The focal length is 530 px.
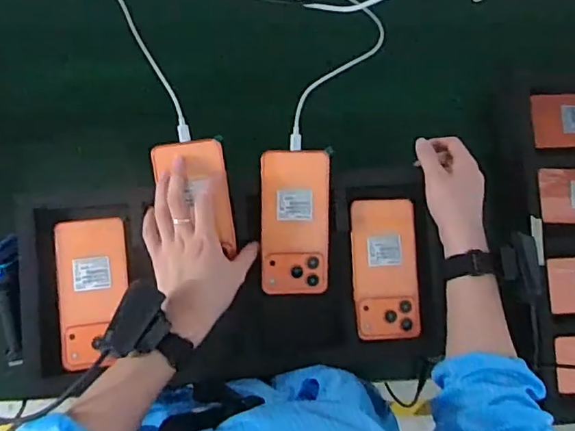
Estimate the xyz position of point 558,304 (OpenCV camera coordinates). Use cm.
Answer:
(36.0, 11.8, 69.9)

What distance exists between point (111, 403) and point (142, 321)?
2.89 inches

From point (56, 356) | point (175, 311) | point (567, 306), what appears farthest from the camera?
point (567, 306)

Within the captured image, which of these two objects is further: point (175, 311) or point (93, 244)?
point (93, 244)

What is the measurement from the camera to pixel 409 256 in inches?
24.25

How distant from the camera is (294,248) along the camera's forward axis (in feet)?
1.965

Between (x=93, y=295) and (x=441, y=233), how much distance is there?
0.393 m

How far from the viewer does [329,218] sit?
1.984 ft

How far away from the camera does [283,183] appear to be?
0.592 metres

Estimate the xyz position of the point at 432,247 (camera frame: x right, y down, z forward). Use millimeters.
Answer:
(169, 37, 614)

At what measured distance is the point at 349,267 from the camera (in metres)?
0.610

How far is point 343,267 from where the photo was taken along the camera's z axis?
0.609 metres

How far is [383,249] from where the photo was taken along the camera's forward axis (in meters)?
0.613

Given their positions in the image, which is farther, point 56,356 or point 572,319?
point 572,319

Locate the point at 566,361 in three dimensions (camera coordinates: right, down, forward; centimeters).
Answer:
(37.2, 19.5, 70.3)

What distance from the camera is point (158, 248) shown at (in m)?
0.556

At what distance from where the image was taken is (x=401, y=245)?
614mm

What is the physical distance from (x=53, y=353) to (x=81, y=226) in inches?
5.52

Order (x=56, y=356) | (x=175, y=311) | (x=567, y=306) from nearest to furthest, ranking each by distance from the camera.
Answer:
1. (x=175, y=311)
2. (x=56, y=356)
3. (x=567, y=306)

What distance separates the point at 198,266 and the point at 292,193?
0.140 m

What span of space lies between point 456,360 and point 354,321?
12.6 cm

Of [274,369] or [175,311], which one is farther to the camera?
[274,369]

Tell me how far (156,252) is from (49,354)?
0.531 feet
